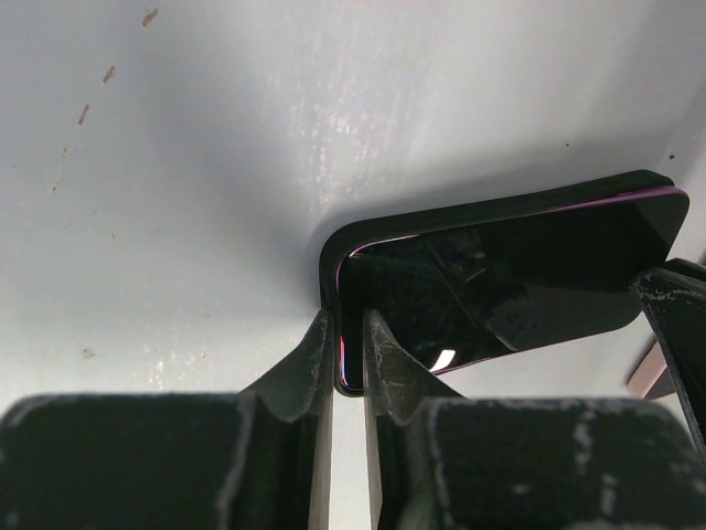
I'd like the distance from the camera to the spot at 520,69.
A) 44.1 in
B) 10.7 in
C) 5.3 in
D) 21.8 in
C)
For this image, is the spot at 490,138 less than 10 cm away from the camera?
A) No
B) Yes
A)
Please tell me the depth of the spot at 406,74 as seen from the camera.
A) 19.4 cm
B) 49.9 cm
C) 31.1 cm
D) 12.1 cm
D)
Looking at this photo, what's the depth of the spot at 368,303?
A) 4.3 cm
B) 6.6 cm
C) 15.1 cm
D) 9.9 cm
C)
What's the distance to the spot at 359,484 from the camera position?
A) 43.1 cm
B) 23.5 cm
B)
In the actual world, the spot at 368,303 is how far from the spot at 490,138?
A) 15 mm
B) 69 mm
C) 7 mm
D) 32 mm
B)
